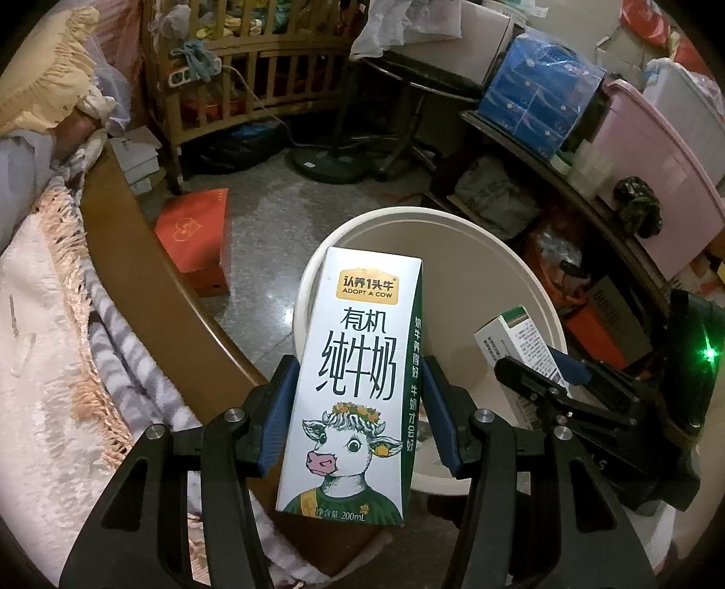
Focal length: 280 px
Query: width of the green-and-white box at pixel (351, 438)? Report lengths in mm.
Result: It's about 47 millimeters across.
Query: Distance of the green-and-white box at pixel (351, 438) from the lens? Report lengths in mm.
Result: It's 92 millimeters away.
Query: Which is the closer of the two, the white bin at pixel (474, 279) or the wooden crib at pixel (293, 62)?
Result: I'd say the white bin.
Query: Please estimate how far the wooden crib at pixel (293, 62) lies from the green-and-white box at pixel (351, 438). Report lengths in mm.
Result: Somewhere around 1137 millimeters.
